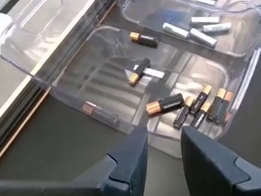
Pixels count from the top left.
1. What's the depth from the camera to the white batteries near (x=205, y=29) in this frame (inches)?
Around 13.8 inches.
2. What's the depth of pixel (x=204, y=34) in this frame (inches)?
Around 13.8 inches.
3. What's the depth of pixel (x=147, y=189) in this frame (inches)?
Around 10.9 inches.
